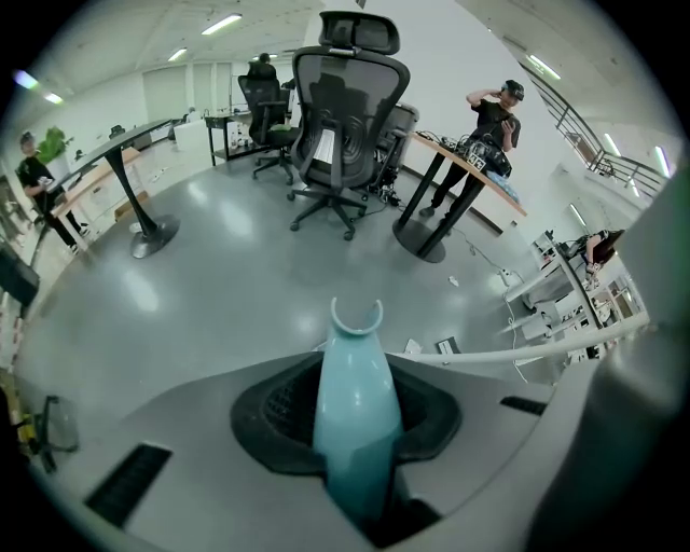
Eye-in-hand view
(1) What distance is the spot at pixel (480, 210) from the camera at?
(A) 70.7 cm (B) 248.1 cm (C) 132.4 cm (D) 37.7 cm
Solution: (B)
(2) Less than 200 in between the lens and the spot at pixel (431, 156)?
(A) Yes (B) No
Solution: (A)
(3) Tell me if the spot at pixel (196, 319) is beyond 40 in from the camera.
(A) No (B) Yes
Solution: (A)
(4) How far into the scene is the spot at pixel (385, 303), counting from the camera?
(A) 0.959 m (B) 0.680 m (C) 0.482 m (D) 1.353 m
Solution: (A)
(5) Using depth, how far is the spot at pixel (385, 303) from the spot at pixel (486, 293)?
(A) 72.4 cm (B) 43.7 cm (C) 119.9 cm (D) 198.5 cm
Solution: (C)
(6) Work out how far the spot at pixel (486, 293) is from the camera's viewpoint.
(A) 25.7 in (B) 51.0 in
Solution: (B)
